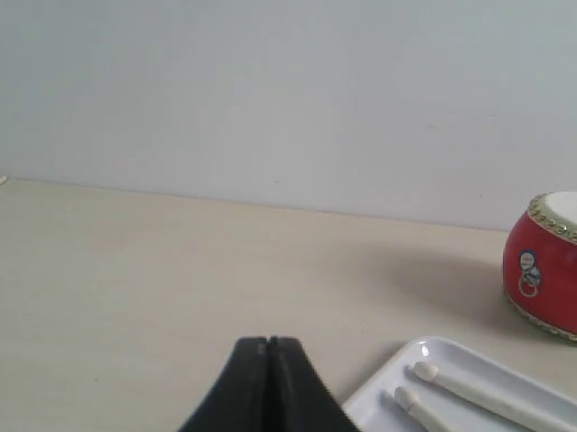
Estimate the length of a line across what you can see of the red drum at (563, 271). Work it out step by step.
Actual size ~ 13.5 cm
Edges: (563, 192), (563, 337)
Size in the image = 337 - 192 = 145 px
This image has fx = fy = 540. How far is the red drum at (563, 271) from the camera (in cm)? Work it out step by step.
Distance = focal length * actual size / size in the image = 540 * 13.5 / 145 = 50.3 cm
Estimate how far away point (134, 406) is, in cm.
38.3
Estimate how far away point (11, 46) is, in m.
0.64
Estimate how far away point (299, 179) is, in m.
0.68
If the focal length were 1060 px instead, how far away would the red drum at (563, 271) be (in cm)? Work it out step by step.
Distance = focal length * actual size / size in the image = 1060 * 13.5 / 145 = 98.7 cm
